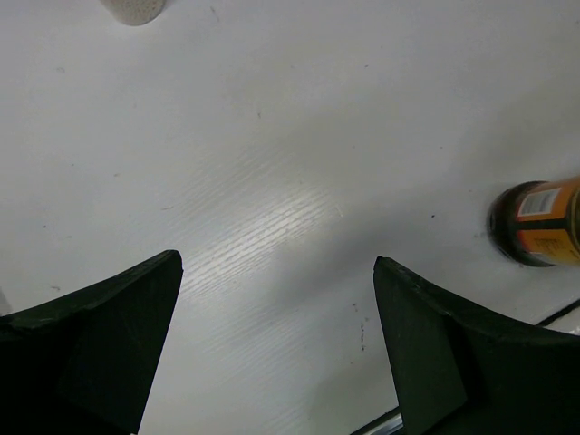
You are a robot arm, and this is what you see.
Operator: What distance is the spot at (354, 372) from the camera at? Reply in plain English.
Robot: It's about 29.4 cm away.
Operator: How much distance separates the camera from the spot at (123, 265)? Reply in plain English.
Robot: Close to 31.4 cm.
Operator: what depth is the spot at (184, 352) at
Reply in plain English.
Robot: It's roughly 30.6 cm from the lens.
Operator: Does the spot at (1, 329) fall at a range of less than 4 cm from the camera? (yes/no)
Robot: No.
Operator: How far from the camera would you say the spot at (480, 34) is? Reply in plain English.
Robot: Close to 29.6 cm.
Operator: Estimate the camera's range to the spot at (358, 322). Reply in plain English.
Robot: Its depth is about 29.5 cm.
